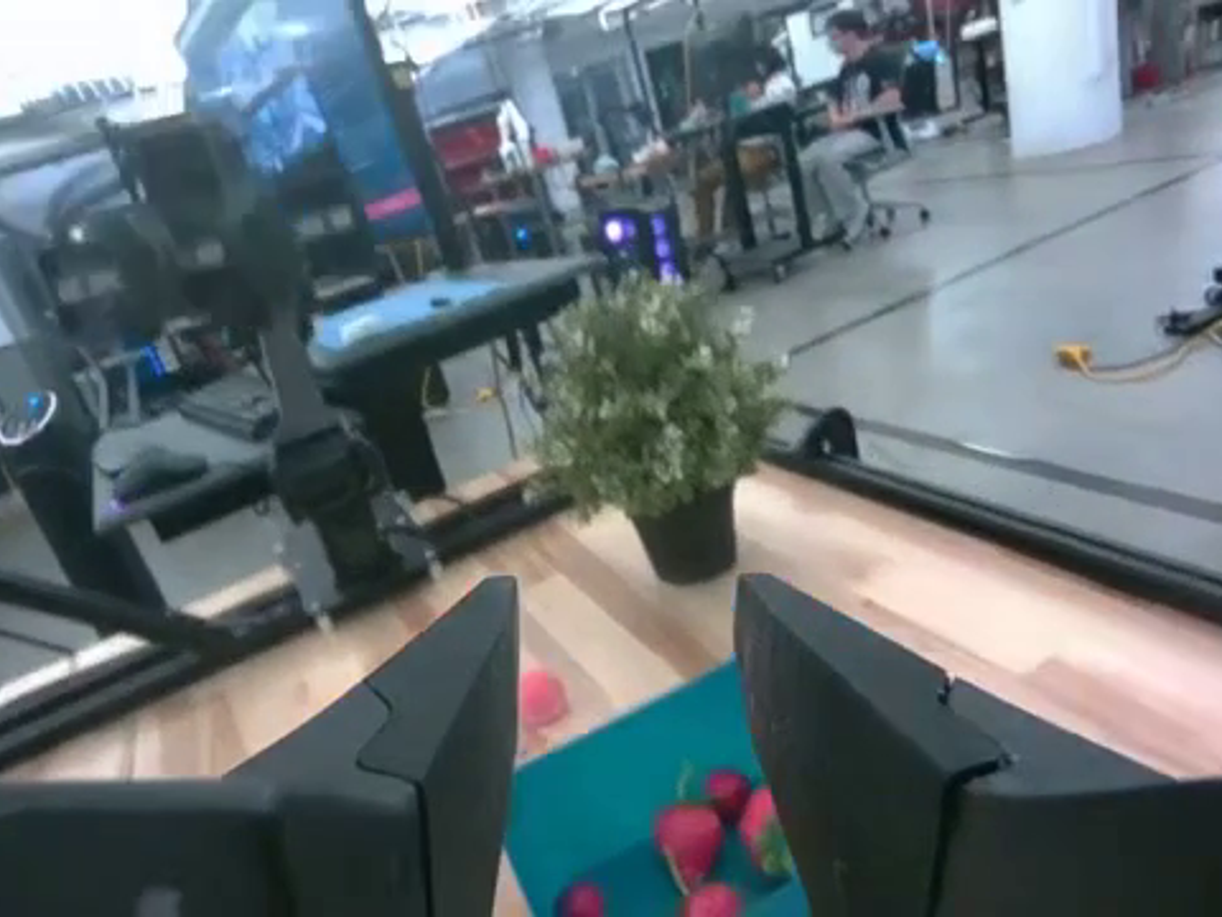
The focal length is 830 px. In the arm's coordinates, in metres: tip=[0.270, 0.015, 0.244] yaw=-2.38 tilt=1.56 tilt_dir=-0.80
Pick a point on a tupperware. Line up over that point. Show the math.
Tupperware: pixel (650, 803)
Spot straight below the gripper: below the image
Error right in the image: about -0.024 m
Error up in the image: about 0.227 m
Image right, in the arm's axes = (cos(yaw), sin(yaw)) = (cos(-2.38), sin(-2.38)) = (-0.724, -0.690)
Image up, in the arm's axes = (-sin(yaw), cos(yaw)) = (0.690, -0.724)
Move = error right * image right + error up * image up = -0.024 * (-0.724, -0.690) + 0.227 * (0.690, -0.724) = (0.174, -0.148) m
Goal = tip + move = (0.270, 0.015) + (0.174, -0.148) = (0.444, -0.133) m
Distance to move = sqrt(0.174^2 + (-0.148)^2) = 0.228 m
Lined up already (within 0.02 m)? 0.228 >= 0.02, so no
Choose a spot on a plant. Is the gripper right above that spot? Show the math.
Plant: pixel (655, 411)
Spot straight below the gripper: below the image
Error right in the image: about 0.027 m
Error up in the image: about 0.404 m
Image right, in the arm's axes = (cos(yaw), sin(yaw)) = (cos(-2.38), sin(-2.38)) = (-0.724, -0.690)
Image up, in the arm's axes = (-sin(yaw), cos(yaw)) = (0.690, -0.724)
Move = error right * image right + error up * image up = 0.027 * (-0.724, -0.690) + 0.404 * (0.690, -0.724) = (0.259, -0.311) m
Goal = tip + move = (0.270, 0.015) + (0.259, -0.311) = (0.529, -0.296) m
Distance to move = sqrt(0.259^2 + (-0.311)^2) = 0.405 m
Lined up (within 0.02 m)? 0.405 >= 0.02, so no
